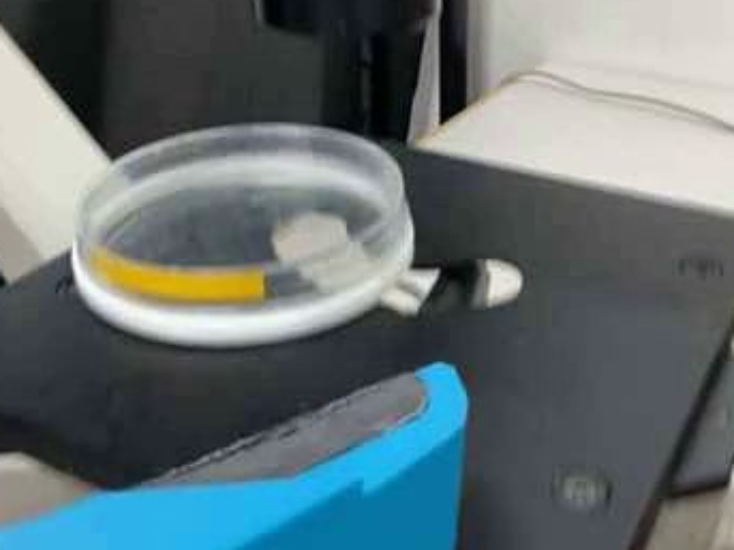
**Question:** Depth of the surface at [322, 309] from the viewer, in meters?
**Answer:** about 0.251 m

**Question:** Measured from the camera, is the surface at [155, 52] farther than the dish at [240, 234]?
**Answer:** yes

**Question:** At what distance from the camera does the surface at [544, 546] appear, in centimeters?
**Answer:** about 18.9 cm

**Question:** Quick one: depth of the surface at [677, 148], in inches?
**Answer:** about 30.4 in

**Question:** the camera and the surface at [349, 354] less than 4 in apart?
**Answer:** no

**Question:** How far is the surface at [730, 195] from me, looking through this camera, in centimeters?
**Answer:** about 69.4 cm

